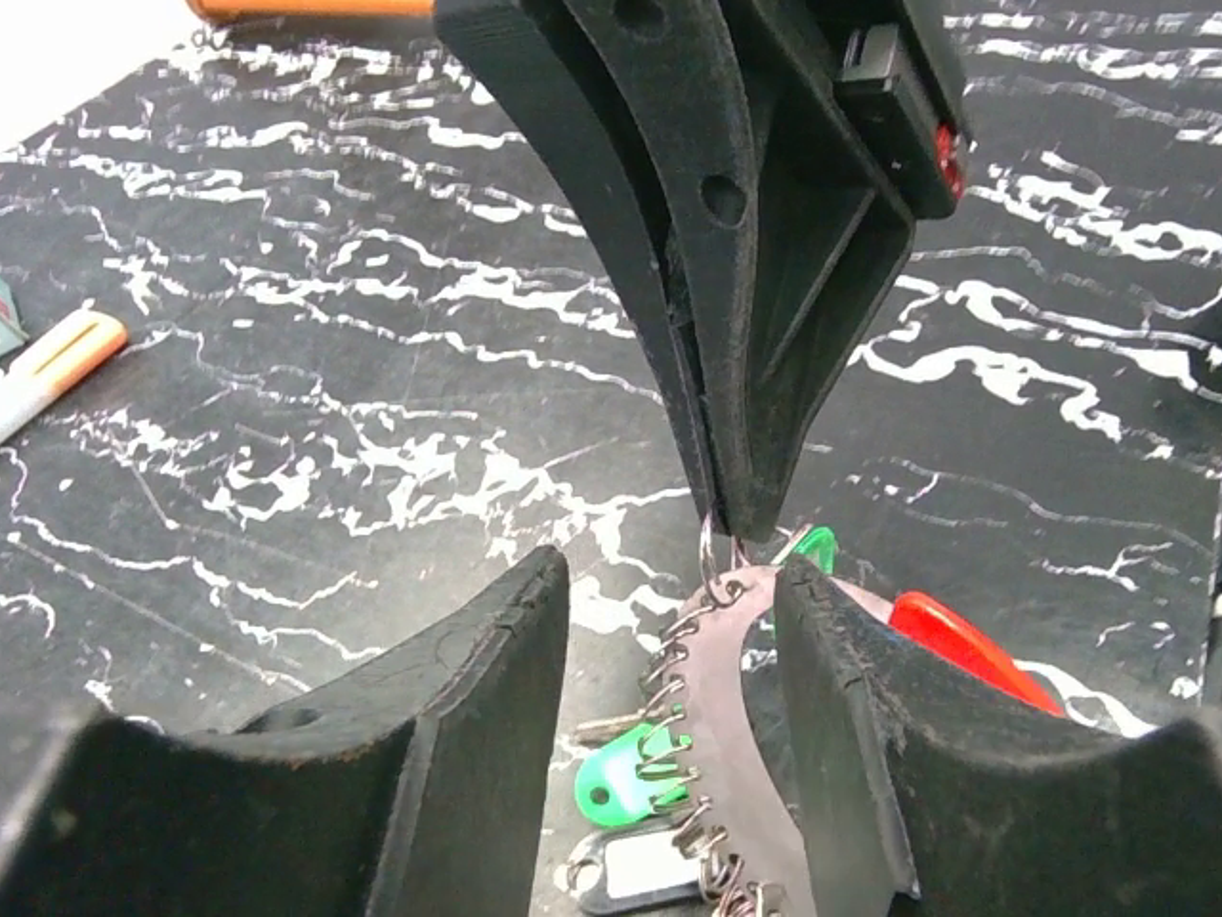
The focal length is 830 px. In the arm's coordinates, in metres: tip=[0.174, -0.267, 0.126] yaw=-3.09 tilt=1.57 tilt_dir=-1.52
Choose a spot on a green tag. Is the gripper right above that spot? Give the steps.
Green tag: at (615, 797)
Going straight down, the gripper lands at: (689, 673)
Error right in the picture ≈ -0.026 m
Error up in the picture ≈ -0.005 m
Picture right, in the arm's axes = (cos(yaw), sin(yaw)) = (cos(-3.09), sin(-3.09)) = (-0.999, -0.052)
Picture up, in the arm's axes = (-sin(yaw), cos(yaw)) = (0.052, -0.999)
Move = error right · picture right + error up · picture up = -0.026 · (-0.999, -0.052) + (-0.005) · (0.052, -0.999) = (0.026, 0.006) m
Goal = tip + move = (0.174, -0.267) + (0.026, 0.006) = (0.200, -0.261) m
Length of the move = √(0.026² + 0.006²) = 0.027 m
Lined up (within 0.02 m)? 0.027 ≥ 0.02, so no
